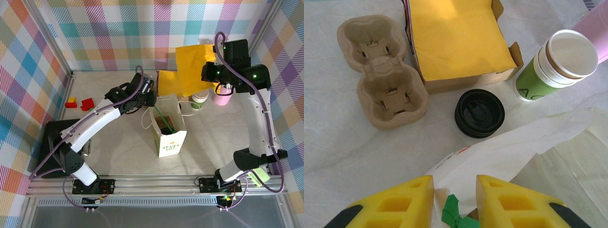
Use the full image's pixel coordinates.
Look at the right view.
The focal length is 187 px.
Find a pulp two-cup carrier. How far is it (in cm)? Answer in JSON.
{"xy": [382, 71], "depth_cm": 31.3}
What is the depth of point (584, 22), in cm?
37.9
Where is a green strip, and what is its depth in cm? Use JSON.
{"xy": [451, 209], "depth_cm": 9.8}
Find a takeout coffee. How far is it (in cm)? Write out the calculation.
Position in the image: (541, 71)
Edge pixels: (541, 46), (565, 87)
Apparent size = √((565 - 541)² + (87 - 46)²) = 48 px
Actual size ≈ 8.1 cm
Distance = focal length · actual size / apparent size = 187 · 8.1 / 48 = 31.6 cm
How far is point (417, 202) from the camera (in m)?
0.065
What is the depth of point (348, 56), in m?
0.311
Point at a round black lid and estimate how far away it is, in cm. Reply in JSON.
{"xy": [480, 113], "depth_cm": 35.9}
